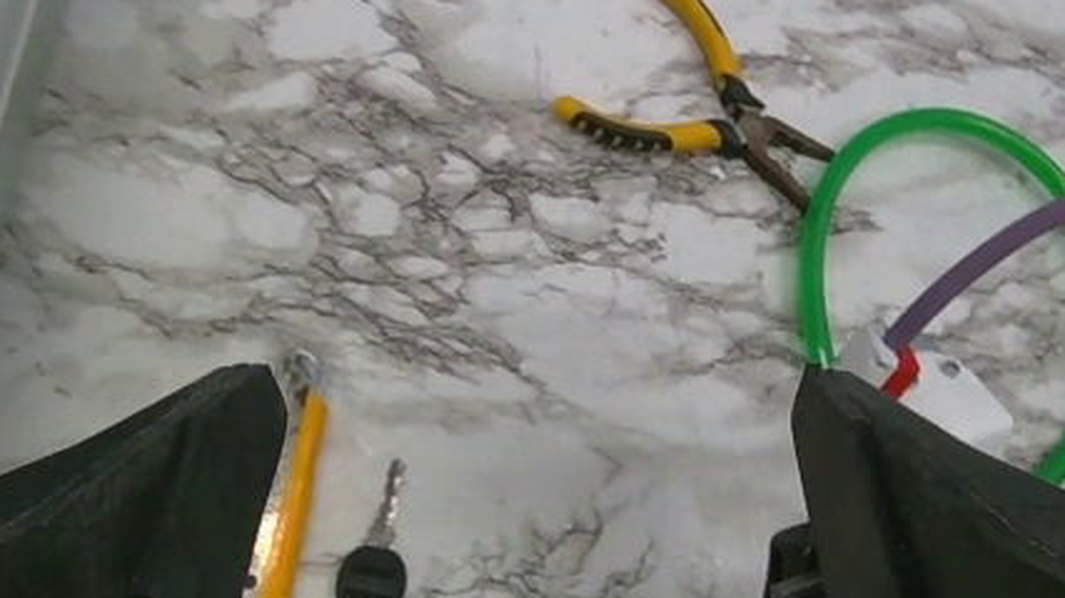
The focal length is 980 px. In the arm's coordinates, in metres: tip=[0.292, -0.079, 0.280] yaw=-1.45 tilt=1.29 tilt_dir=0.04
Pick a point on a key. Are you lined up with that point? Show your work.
Key: pixel (367, 586)
Going straight down, the gripper lands at: (378, 569)
Error right in the image ≈ -0.004 m
Error up in the image ≈ -0.007 m
Image right, in the arm's axes = (cos(yaw), sin(yaw)) = (cos(-1.45), sin(-1.45)) = (0.121, -0.993)
Image up, in the arm's axes = (-sin(yaw), cos(yaw)) = (0.993, 0.121)
Move = error right · image right + error up · image up = -0.004 · (0.121, -0.993) + (-0.007) · (0.993, 0.121) = (-0.007, 0.003) m
Target = tip + move = (0.292, -0.079) + (-0.007, 0.003) = (0.285, -0.076) m
Length of the move = √((-0.007)² + 0.003²) = 0.008 m
Lined up (within 0.02 m)? 0.008 < 0.02, so yes
